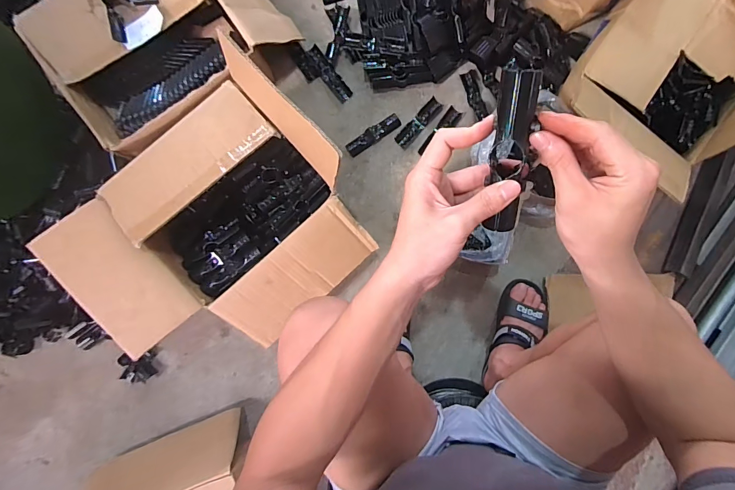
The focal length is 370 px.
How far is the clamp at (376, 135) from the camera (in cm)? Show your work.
Edges: (347, 152), (398, 117)
Physical size: about 13.5 cm
Size in pixels = sqrt((398 - 347)^2 + (152 - 117)^2) = 62 px
Depth = focal length * physical size / size in pixels = 370 * 13.5 / 62 = 80.6 cm
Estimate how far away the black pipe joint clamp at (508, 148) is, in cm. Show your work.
Edges: (524, 69), (500, 232)
Physical size: about 14.0 cm
Size in pixels = sqrt((524 - 500)^2 + (232 - 69)^2) = 165 px
Depth = focal length * physical size / size in pixels = 370 * 14.0 / 165 = 31.4 cm
